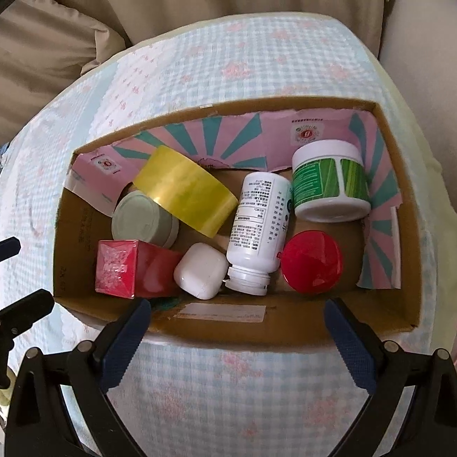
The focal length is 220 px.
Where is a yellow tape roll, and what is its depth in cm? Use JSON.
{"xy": [172, 180], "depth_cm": 15.5}
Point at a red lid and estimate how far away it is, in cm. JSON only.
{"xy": [310, 259], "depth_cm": 16.7}
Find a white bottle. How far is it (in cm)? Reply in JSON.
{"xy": [259, 227], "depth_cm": 17.8}
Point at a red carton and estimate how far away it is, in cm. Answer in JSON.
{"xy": [133, 269], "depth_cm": 13.1}
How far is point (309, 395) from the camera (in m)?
0.173
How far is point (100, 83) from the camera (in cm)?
38.6
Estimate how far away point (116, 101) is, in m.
0.340
